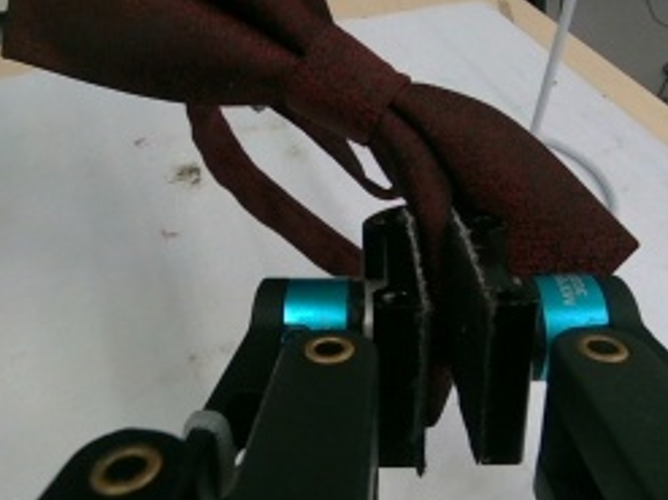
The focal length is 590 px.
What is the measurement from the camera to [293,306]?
86 millimetres

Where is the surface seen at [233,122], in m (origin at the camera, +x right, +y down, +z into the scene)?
(-0.073, -0.094, 0.438)

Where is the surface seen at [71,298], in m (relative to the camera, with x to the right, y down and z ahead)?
(-0.142, 0.026, 0.328)

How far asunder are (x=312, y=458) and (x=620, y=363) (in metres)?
0.04

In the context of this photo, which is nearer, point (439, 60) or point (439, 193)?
point (439, 193)

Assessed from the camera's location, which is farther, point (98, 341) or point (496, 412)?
point (98, 341)

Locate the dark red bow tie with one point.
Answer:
(336, 74)

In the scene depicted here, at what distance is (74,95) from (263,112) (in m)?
0.15

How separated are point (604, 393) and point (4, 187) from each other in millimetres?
412

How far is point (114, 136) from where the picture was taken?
0.43m

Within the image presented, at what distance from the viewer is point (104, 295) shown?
328 mm

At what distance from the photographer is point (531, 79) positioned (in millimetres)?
487

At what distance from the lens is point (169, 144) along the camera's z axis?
0.42 meters

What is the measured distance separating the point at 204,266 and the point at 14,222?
12.5 cm

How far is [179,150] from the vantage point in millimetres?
416

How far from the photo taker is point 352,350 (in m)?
0.07

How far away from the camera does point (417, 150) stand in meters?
0.10

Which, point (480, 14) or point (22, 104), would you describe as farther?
point (480, 14)
